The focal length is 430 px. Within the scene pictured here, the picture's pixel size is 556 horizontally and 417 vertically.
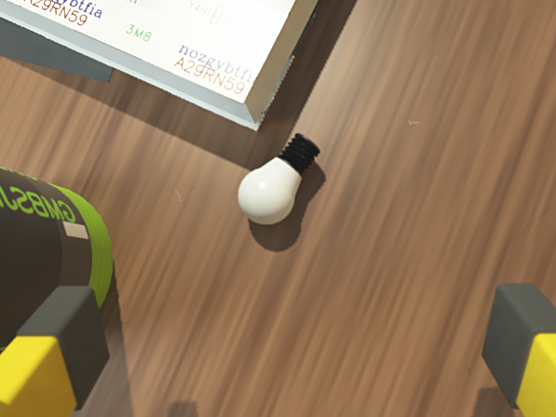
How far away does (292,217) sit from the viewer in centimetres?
16.4

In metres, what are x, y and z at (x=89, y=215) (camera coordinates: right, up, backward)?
(-0.072, -0.003, -0.165)

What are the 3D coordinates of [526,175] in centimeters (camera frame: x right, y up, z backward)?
(9.2, 1.2, -15.6)

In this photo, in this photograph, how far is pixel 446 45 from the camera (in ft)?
0.549

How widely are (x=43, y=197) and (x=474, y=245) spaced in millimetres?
149

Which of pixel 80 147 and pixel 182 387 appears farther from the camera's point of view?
pixel 80 147

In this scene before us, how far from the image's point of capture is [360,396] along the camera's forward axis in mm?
150

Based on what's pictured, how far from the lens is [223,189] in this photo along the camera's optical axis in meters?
0.169

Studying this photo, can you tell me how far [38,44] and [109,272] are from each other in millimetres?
105

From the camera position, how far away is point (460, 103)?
163mm

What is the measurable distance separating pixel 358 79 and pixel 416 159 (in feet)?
0.129

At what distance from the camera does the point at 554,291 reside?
14.8cm

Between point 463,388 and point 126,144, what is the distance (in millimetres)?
158

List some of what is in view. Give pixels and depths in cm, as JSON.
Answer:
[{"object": "bulb", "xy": [277, 182], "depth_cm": 14.7}]

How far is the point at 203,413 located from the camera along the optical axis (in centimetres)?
15.6

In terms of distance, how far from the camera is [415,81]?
0.166m
